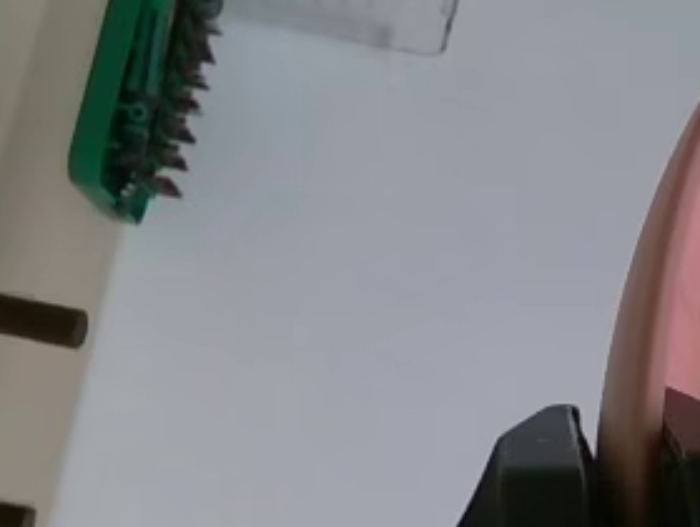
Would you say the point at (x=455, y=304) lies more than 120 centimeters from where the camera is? No
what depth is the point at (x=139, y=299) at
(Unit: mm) Roughly 585 millimeters
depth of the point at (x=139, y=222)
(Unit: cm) Roughly 57.3 centimeters
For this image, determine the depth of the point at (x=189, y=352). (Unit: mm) Roughly 580 millimeters
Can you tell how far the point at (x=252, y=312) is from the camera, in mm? Roughly 586 millimeters
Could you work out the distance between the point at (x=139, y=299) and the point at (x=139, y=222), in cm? Roughly 4.5 centimeters
